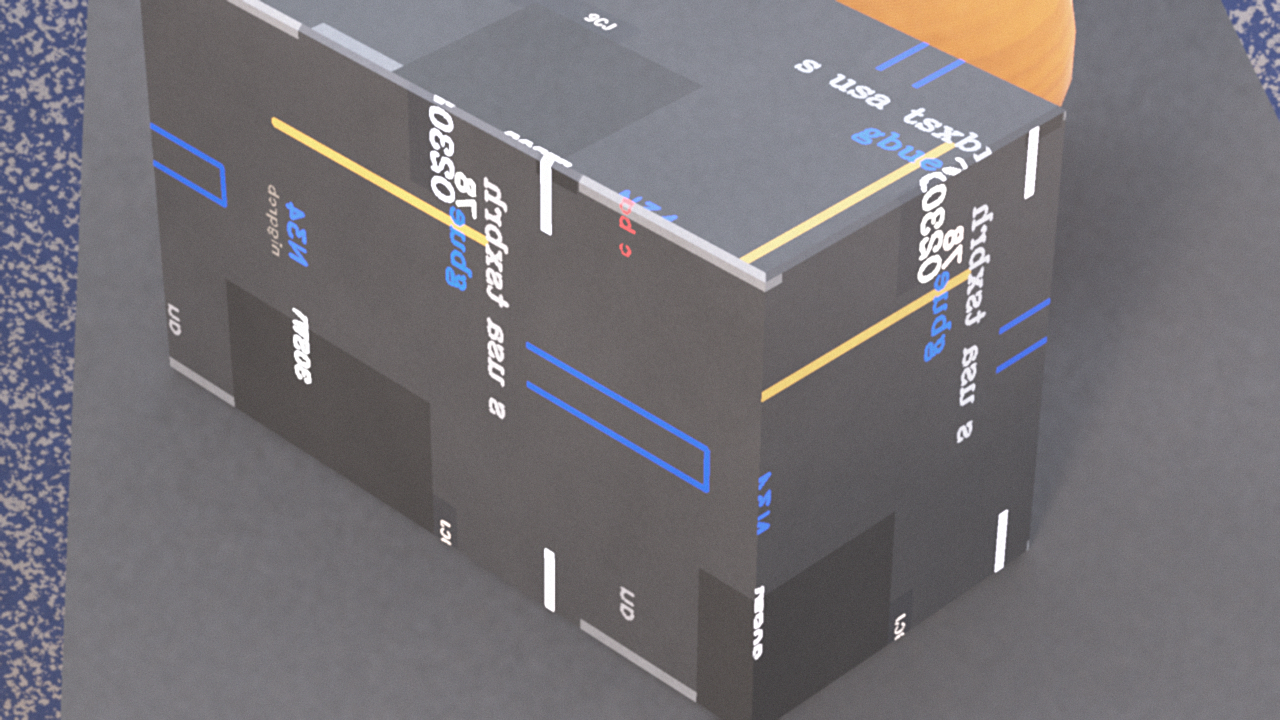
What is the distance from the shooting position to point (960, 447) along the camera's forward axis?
0.529m

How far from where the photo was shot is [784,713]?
0.524 meters

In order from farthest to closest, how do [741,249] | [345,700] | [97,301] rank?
[97,301] > [345,700] > [741,249]

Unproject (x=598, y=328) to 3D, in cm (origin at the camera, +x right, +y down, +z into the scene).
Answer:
(-0.6, -0.4, 50.6)

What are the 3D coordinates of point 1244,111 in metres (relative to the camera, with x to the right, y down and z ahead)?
(0.111, -0.046, 0.666)

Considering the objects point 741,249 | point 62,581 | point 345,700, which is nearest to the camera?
point 741,249

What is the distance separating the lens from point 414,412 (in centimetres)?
54.9

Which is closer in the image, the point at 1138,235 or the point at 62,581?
the point at 1138,235

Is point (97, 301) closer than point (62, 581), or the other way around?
point (97, 301)

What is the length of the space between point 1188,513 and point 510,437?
0.363ft

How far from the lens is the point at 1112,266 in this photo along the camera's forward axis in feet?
2.045

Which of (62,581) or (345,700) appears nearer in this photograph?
(345,700)

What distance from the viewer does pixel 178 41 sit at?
55.3 cm

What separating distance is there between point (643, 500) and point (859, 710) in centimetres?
4.6

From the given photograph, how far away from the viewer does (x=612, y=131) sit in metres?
0.505

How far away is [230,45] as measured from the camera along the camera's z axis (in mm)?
543

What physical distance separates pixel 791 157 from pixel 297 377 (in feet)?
0.349

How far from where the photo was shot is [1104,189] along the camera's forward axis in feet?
2.112

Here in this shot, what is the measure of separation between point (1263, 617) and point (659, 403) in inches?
4.15

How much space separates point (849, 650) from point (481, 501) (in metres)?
0.060

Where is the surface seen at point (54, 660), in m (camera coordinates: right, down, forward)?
(-0.203, 0.104, 1.258)

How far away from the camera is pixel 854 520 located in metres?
0.516
